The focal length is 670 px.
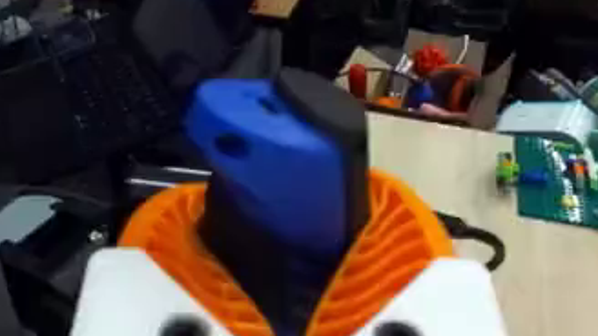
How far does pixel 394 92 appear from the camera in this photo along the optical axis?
3.972 ft

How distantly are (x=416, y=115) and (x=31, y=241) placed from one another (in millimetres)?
817

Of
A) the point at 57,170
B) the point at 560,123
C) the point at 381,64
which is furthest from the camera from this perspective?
the point at 381,64

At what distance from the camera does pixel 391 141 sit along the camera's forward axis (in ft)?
3.05

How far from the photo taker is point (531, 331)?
66.0 centimetres

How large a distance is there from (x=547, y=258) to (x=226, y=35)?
0.48 metres

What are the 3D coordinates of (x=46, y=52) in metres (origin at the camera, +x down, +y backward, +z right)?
(-0.185, -1.044, -0.402)

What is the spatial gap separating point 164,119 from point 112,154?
8.9 cm

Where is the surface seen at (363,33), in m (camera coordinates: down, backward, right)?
(-0.567, -2.828, 0.271)

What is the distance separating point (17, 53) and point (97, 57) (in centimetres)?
14.7

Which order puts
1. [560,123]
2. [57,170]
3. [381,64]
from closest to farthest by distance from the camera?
[57,170], [560,123], [381,64]

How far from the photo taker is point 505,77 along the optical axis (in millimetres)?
1164

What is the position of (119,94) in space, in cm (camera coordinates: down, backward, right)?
(-10.4, -93.1, -25.4)

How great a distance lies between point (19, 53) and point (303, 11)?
2.257ft

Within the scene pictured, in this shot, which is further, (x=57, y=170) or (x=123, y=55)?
(x=123, y=55)

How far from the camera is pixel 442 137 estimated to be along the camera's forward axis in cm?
94.7

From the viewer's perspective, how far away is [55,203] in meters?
0.43

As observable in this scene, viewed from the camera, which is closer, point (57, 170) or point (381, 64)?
point (57, 170)

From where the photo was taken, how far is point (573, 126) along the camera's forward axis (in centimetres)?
96.9

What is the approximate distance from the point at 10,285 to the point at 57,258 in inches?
1.34

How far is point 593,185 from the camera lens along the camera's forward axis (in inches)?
33.79

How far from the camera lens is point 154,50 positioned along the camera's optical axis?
101.5cm
